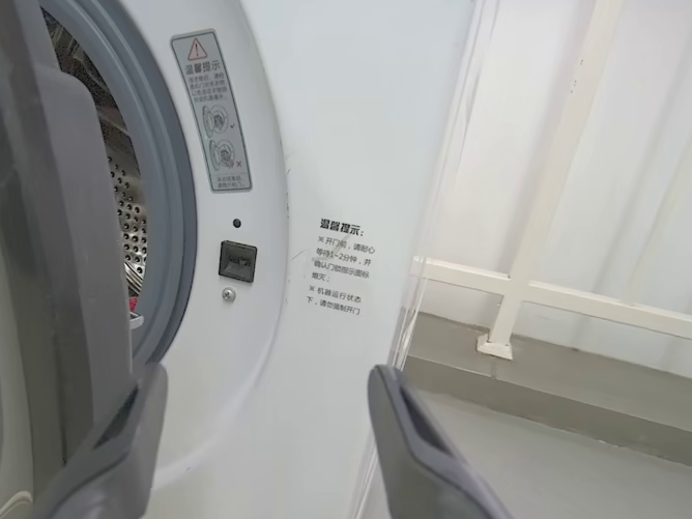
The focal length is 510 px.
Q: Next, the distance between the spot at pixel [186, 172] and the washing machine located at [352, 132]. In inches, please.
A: 4.0in
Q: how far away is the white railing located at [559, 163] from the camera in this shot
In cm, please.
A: 96.7cm
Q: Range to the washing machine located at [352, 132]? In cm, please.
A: 23.7cm
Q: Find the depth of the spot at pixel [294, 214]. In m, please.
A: 0.254m
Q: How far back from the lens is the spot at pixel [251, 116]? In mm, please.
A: 260mm
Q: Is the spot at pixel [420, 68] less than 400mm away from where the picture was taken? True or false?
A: true
